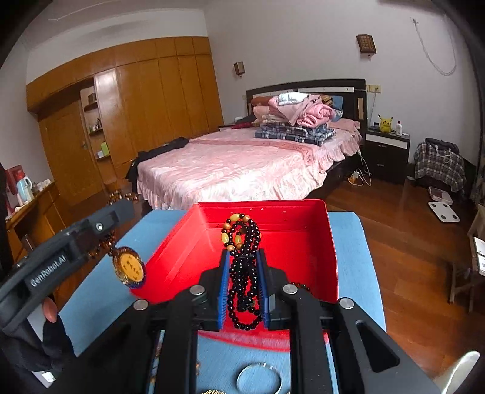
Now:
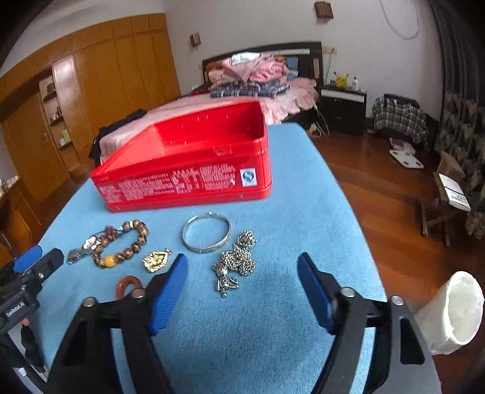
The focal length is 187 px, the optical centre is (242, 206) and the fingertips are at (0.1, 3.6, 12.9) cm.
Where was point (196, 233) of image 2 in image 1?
[249, 381]
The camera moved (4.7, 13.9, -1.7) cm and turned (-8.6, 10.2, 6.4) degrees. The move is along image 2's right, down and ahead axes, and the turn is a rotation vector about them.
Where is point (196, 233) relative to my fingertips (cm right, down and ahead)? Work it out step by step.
Same point in image 1: (249, 381)
Lens distortion: too large to triangulate
Depth by eye: about 18.0 cm
Right of the camera = (x - centre x) * depth / focal length = (196 - 242) * 18.0 / 187 = -4.4 cm
Down from the camera = (y - centre y) * depth / focal length = (233 - 206) * 18.0 / 187 = 2.6 cm
From the fingertips = (right, down, depth) - fingertips = (-4.4, 2.6, 18.0) - (0.1, 3.6, 12.9) = (-4.5, -1.0, 5.1) cm
Between the fingers? no
